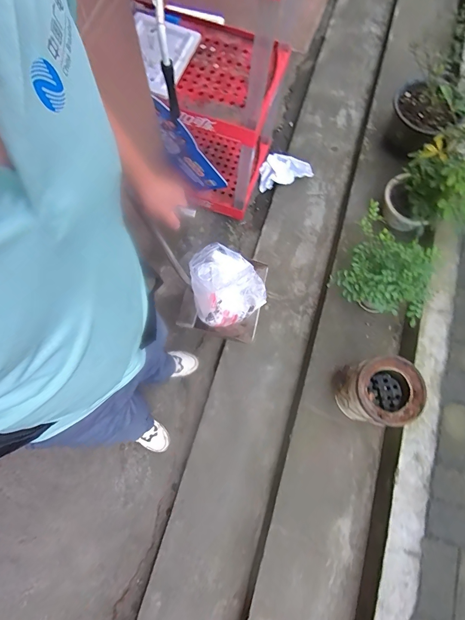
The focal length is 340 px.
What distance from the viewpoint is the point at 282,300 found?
1372mm

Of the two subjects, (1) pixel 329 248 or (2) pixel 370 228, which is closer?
(2) pixel 370 228

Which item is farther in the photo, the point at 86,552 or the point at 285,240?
the point at 285,240

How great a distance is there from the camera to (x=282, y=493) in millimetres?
1091

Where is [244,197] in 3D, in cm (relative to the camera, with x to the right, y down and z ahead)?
(4.8, -45.5, 137.8)

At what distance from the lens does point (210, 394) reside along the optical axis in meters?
1.301

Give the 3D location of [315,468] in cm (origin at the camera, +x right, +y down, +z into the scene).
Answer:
(27.1, 51.5, 111.2)

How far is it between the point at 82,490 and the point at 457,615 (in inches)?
44.96

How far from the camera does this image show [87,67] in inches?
10.59

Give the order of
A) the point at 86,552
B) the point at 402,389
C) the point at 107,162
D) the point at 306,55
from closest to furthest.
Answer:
the point at 107,162
the point at 402,389
the point at 86,552
the point at 306,55

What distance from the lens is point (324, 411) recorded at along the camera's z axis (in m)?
1.145

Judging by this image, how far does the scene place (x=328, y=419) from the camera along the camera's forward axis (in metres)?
1.137

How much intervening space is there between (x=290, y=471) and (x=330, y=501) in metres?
0.144

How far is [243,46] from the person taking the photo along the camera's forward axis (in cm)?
111.3

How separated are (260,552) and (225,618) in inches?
7.79

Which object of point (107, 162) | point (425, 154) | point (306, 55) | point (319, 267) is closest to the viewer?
point (107, 162)

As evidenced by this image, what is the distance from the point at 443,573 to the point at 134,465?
0.972 metres

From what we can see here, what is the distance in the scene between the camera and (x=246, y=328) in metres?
1.151

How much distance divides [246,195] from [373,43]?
43.76 inches

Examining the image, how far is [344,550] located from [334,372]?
518 millimetres

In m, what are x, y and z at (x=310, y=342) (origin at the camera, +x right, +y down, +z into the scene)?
(0.301, 0.124, 1.323)

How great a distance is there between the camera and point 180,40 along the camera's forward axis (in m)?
1.061

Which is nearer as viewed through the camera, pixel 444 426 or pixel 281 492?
pixel 444 426
